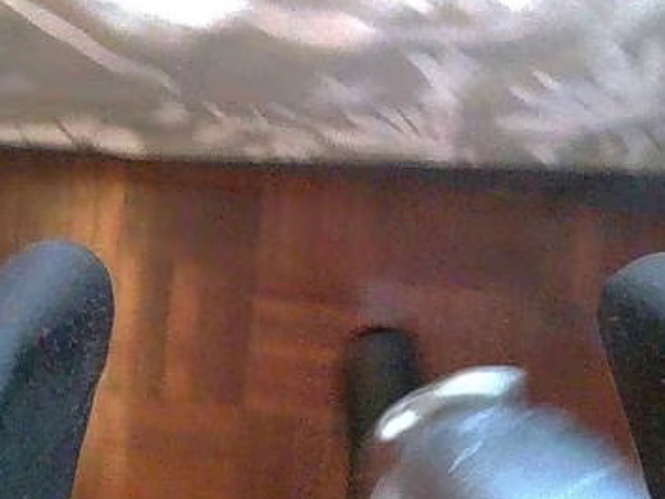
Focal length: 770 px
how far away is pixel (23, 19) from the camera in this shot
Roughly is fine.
Roughly 29 cm from the viewpoint.
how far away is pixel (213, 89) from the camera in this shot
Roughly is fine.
Roughly 33 cm from the viewpoint.
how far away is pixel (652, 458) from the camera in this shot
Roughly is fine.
Roughly 9 cm from the viewpoint.
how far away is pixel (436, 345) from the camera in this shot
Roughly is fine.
Roughly 68 cm from the viewpoint.
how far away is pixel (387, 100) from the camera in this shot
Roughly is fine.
Roughly 34 cm from the viewpoint.
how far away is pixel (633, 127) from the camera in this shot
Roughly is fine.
Roughly 34 cm from the viewpoint.
